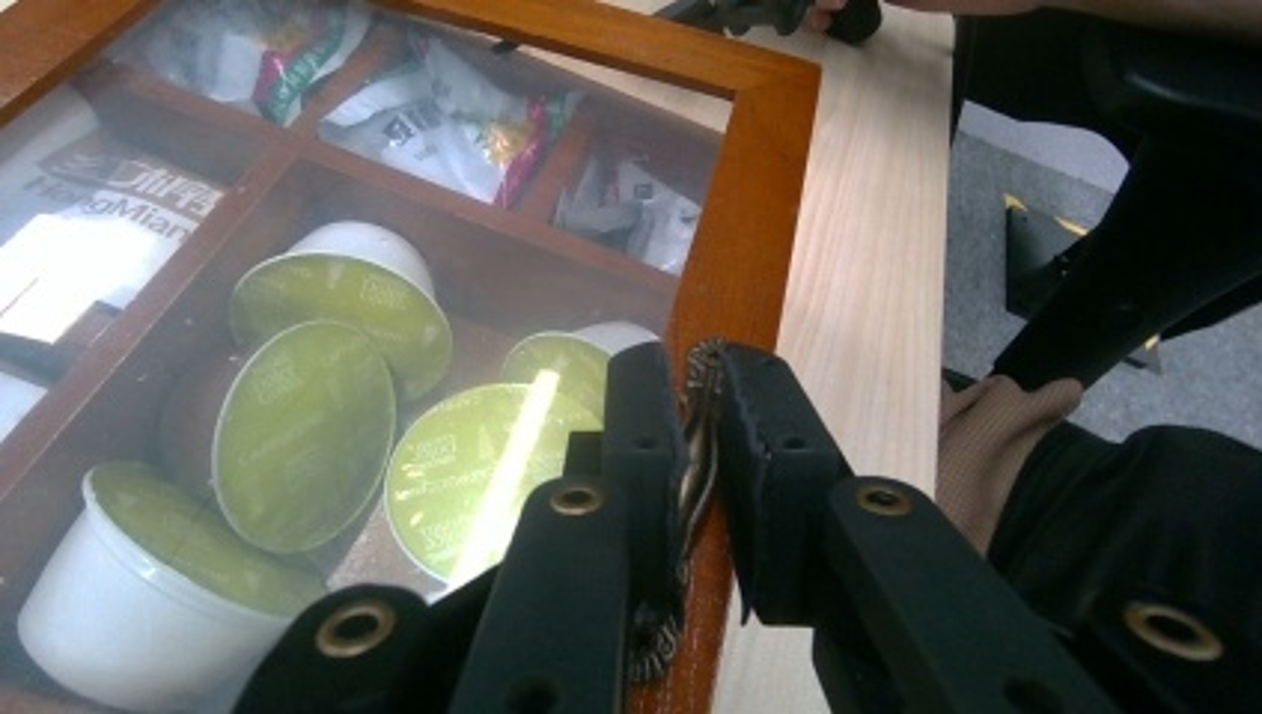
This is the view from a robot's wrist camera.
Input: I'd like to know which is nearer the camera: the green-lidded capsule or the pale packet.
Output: The green-lidded capsule
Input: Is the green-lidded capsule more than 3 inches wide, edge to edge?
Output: No
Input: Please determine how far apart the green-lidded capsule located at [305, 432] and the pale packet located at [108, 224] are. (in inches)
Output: Approx. 3.1 inches
